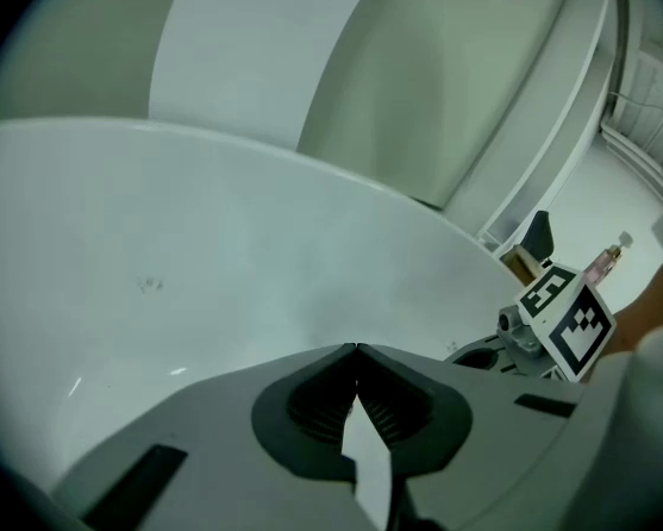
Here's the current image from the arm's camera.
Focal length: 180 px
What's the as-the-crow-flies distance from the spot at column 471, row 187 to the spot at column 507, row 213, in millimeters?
I'd say 880 millimeters.

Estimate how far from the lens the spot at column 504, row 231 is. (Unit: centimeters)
Close to 109.3 centimeters.

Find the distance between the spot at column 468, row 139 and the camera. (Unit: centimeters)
Roughly 50.1 centimeters.

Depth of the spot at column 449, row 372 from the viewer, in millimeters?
Maybe 66 millimeters.

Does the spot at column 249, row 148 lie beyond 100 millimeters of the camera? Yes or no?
yes

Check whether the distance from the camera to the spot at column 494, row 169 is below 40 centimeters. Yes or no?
no

